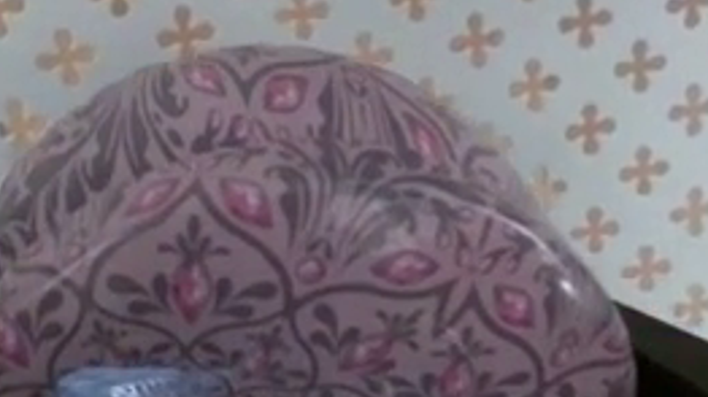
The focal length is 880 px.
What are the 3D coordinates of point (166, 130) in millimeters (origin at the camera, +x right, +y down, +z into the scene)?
(-17, -6, 78)

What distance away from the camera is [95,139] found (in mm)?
81

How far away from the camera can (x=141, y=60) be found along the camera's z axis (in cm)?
10.9

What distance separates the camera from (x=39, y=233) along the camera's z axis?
7.5 centimetres

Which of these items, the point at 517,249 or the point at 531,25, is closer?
the point at 517,249

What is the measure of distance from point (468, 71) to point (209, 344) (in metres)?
0.064

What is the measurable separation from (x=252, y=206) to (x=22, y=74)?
5.0 centimetres

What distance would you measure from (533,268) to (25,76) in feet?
0.216

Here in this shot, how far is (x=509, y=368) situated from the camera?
0.266 ft

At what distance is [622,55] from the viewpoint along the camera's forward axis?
0.131 meters

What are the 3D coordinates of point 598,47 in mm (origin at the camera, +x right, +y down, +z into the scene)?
(33, -21, 129)

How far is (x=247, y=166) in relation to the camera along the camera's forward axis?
0.074 metres

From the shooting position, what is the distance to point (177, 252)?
2.83 inches

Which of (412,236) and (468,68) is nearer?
(412,236)

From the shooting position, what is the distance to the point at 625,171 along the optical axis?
0.449 ft

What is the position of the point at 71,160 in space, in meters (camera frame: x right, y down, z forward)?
(-0.027, -0.004, 0.080)

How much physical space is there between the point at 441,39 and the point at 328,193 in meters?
0.053

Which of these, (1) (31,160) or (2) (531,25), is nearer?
(1) (31,160)

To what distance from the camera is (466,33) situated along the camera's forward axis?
0.402 feet

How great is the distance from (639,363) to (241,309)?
0.037 metres
